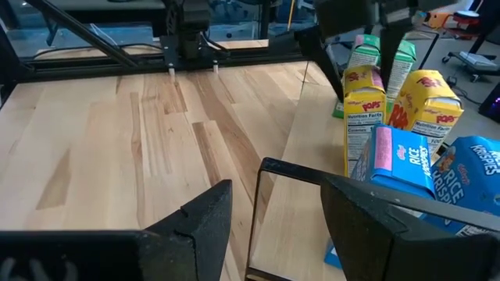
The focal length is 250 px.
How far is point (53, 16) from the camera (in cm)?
48.9
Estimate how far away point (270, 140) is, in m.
0.452
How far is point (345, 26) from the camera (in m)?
0.252
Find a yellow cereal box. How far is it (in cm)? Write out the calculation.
Location: (427, 110)
Edge pixels: (401, 89), (452, 125)
Span in the image = sqrt((452 - 401)**2 + (125 - 89)**2) = 62 px
Real span ~ 6.9 cm
Distance from the camera = focal length * real span / span in the image = 250 * 6.9 / 62 = 27.8 cm
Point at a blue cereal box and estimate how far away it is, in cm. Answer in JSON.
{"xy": [466, 168], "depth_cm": 19.4}
